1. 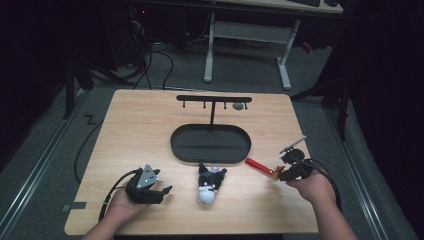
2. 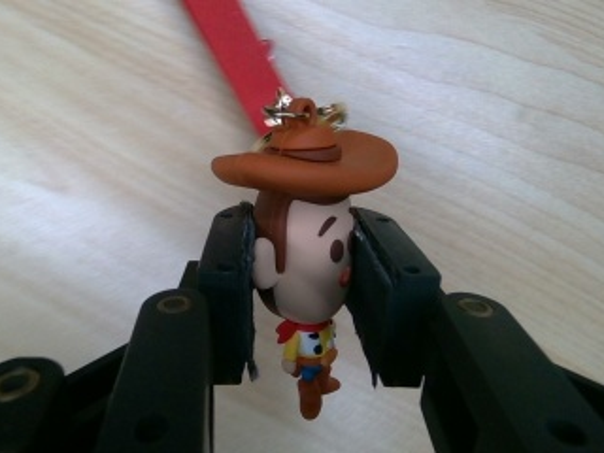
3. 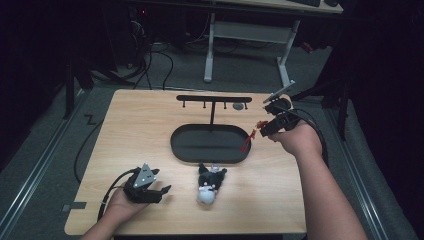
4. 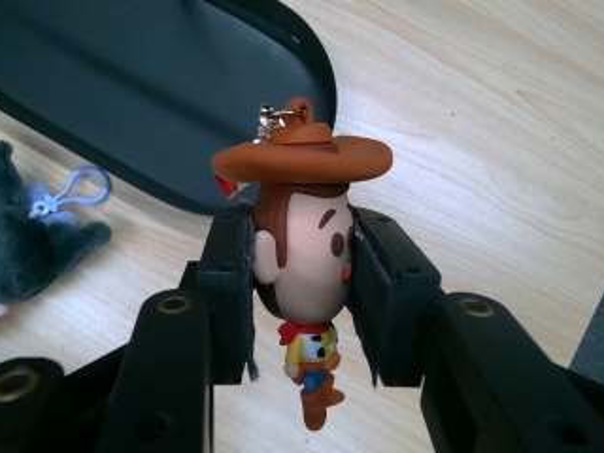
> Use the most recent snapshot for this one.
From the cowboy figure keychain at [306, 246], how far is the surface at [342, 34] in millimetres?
260mm
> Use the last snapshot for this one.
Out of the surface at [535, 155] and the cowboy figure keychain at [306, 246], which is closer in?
The cowboy figure keychain at [306, 246]
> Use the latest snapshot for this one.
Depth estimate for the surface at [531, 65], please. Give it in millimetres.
319mm
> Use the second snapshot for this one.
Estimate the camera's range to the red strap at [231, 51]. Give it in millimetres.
143mm
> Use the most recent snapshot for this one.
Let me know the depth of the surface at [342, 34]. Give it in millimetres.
305mm
